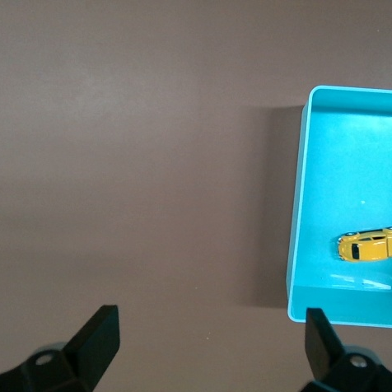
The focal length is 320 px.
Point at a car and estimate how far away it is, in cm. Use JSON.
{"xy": [370, 244], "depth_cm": 49.1}
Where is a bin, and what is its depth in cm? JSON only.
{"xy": [297, 207], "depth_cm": 44.3}
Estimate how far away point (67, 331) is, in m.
0.565
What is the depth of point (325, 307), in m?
0.476
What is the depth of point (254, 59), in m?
0.486
